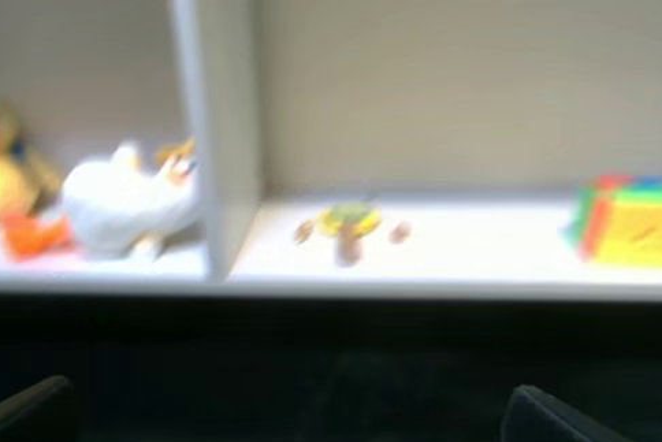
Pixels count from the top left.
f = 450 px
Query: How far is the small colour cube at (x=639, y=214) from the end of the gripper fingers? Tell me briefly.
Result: About 30.1 centimeters straight-line.
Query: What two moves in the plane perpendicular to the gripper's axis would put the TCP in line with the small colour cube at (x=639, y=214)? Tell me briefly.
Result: It's 22.3 centimeters right and 4.2 centimeters down.
